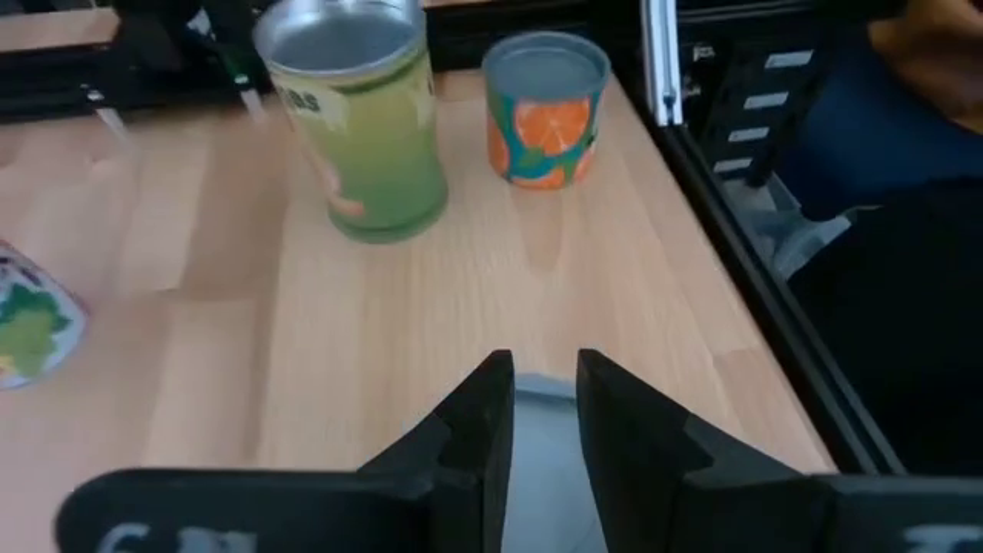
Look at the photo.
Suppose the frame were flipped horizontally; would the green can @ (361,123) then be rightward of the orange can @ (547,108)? yes
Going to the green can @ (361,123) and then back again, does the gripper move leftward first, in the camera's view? yes
